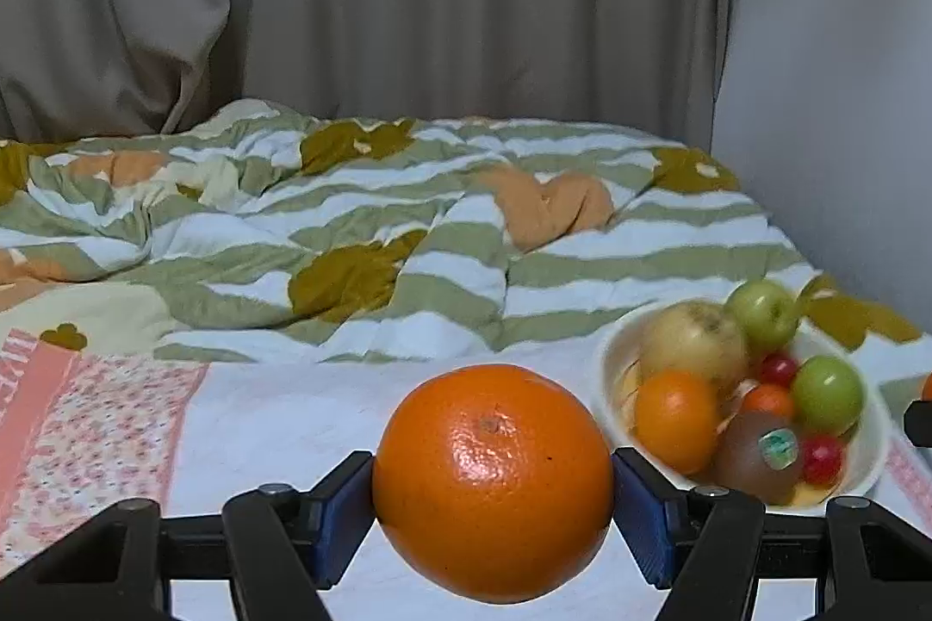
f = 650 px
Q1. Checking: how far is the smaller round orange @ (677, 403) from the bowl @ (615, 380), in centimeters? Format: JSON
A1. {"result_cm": 7.7}

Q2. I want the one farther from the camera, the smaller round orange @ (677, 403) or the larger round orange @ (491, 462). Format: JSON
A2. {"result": "smaller round orange"}

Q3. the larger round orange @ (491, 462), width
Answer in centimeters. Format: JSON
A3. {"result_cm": 5.4}

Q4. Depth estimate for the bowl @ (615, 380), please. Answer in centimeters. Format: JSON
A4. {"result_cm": 40.9}

